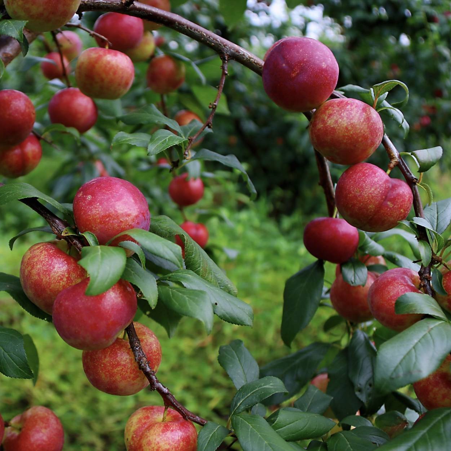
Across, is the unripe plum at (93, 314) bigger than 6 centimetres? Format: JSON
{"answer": false}
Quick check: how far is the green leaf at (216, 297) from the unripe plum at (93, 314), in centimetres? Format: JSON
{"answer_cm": 7.2}
